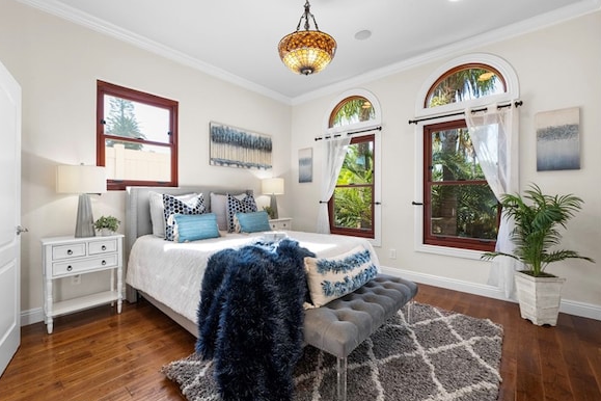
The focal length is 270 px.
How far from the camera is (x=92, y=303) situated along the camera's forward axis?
94.8 inches

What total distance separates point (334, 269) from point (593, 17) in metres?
3.44

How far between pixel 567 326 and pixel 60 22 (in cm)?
547

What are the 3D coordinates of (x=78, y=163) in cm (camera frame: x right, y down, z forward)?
(-225, -37, 260)

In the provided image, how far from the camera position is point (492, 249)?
3198 mm

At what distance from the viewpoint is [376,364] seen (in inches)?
73.0

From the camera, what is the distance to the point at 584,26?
8.76 feet

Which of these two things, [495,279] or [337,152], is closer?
[495,279]

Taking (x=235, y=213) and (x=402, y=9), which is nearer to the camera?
(x=402, y=9)

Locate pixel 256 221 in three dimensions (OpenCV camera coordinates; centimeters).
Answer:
(-56, 27, 336)

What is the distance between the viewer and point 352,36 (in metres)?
3.11

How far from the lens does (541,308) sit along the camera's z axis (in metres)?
2.51

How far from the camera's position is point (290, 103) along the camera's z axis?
5.04 metres

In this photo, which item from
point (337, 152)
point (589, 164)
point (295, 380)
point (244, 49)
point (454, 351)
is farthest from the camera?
point (337, 152)

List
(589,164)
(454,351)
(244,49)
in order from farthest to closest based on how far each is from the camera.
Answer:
1. (244,49)
2. (589,164)
3. (454,351)

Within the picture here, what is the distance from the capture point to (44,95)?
239cm

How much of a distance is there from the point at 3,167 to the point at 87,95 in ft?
4.44

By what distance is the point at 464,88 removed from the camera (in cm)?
337

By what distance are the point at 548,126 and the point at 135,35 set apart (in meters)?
4.52

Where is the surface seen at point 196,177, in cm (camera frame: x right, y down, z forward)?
(-146, -33, 367)

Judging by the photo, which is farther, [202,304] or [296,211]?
[296,211]

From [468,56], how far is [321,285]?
10.8 feet

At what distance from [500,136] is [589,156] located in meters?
0.71
